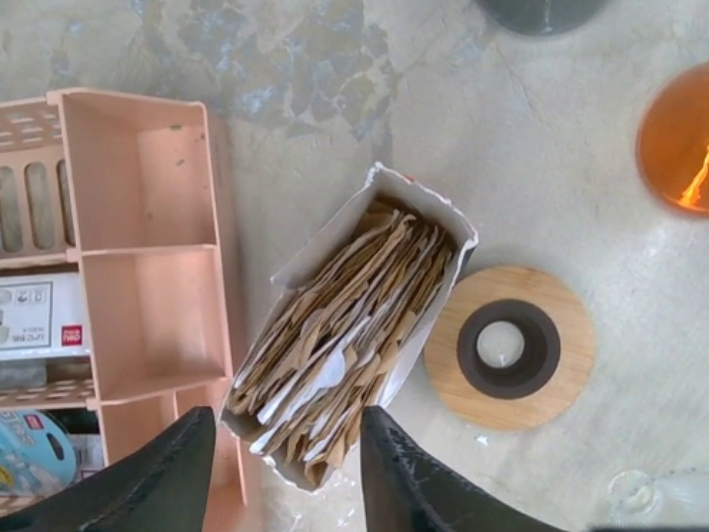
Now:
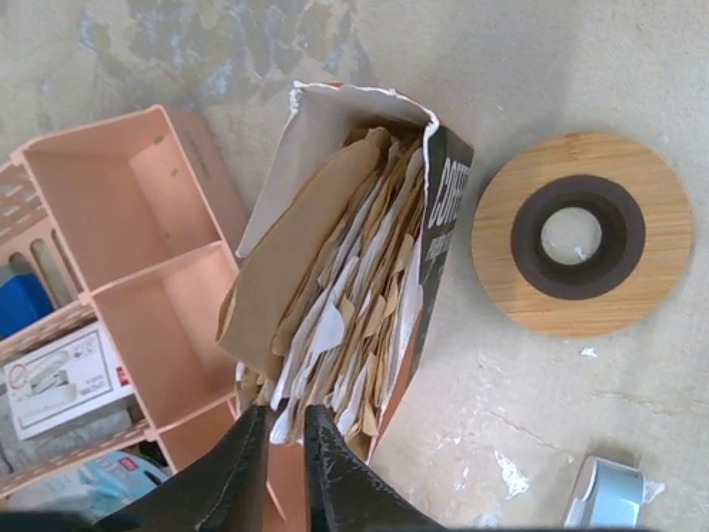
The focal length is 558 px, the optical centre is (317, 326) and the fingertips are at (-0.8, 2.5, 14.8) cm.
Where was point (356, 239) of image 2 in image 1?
[371, 300]
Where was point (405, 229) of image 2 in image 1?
[408, 305]
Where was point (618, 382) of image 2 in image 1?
[496, 470]
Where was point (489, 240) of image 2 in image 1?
[443, 328]
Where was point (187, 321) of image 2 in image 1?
[148, 305]
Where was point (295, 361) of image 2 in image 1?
[294, 387]
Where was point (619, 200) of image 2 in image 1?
[548, 332]
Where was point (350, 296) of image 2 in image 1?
[354, 347]
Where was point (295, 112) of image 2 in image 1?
[367, 185]
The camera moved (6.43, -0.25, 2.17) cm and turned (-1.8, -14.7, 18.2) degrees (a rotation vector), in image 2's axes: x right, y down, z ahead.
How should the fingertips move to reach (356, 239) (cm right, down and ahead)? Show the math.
Same point in image 1: (371, 300)
Lens distortion: small
With the camera's turn undone = (371, 300) rotated by (1.8, 14.7, -18.2) degrees = (506, 240)
Parallax in x = 506 - 356 = 150 px
Pixels from centre = 506 - 317 = 189 px
Depth = (focal length × move right - pixels from centre × move ahead) / parallax = (558 × 6.43 - 189 × 2.17) / 150 = (3587.94 - 410.13) / 150 = 3177.81 / 150 = 21.2 cm
Right of the camera = (x - centre x) × depth / focal length = (356 - 317) × 21.2 / 558 = 1.5 cm
Down from the camera = (y - centre y) × depth / focal length = (239 - 326) × 21.2 / 558 = -3.3 cm
Offset = (right, down, depth) - fingertips = (1.5, -3.3, 21.2) - (-0.8, 2.5, 14.8) = (2.3, -5.8, 6.4) cm
Between the fingers? no
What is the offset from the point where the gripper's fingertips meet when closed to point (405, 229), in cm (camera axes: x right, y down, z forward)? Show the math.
Same point in image 1: (408, 305)
Lens distortion: small
With the camera's turn undone = (408, 305) rotated by (1.8, 14.7, -18.2) degrees = (547, 232)
Parallax in x = 547 - 405 = 142 px
Pixels from centre = 547 - 317 = 230 px
Depth = (focal length × move right - pixels from centre × move ahead) / parallax = (558 × 6.43 - 230 × 2.17) / 142 = (3587.94 - 499.1) / 142 = 3088.84 / 142 = 21.8 cm
Right of the camera = (x - centre x) × depth / focal length = (405 - 317) × 21.8 / 558 = 3.4 cm
Down from the camera = (y - centre y) × depth / focal length = (229 - 326) × 21.8 / 558 = -3.8 cm
Offset = (right, down, depth) - fingertips = (3.4, -3.8, 21.8) - (-0.8, 2.5, 14.8) = (4.2, -6.3, 7.0) cm
Between the fingers? no
